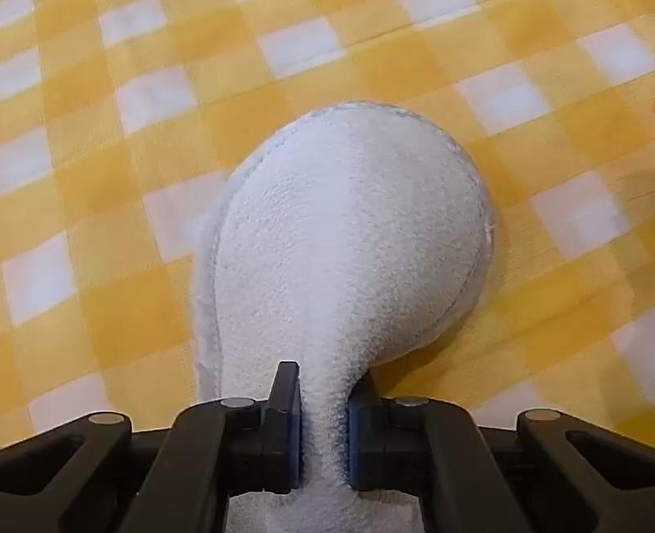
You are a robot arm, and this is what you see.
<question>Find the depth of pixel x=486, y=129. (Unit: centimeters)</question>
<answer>It's about 21.2 cm away.</answer>
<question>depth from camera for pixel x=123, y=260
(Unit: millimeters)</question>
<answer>I'd estimate 202 mm.</answer>
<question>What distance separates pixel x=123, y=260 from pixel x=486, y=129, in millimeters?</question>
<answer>Roughly 137 mm.</answer>
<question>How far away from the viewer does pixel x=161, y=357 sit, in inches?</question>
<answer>That's 7.4 in.</answer>
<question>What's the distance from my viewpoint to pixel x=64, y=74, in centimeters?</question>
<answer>About 23.9 cm from the camera.</answer>
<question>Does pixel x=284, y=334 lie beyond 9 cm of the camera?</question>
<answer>Yep</answer>
